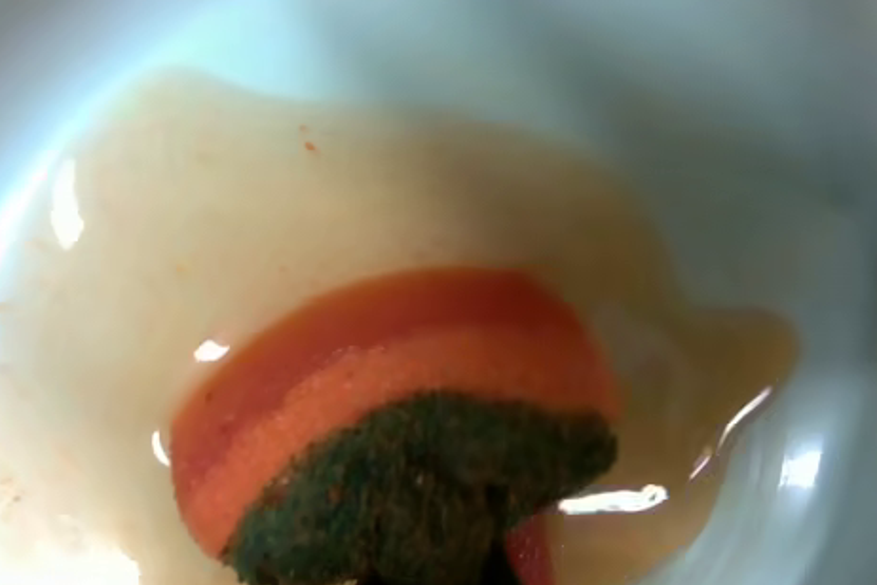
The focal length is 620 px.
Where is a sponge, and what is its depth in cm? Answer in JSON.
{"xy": [403, 445], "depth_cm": 9.0}
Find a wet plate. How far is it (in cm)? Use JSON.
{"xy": [44, 130], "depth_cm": 7.0}
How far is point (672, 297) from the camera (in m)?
0.102
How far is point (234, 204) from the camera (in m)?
0.078
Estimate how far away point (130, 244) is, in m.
0.077
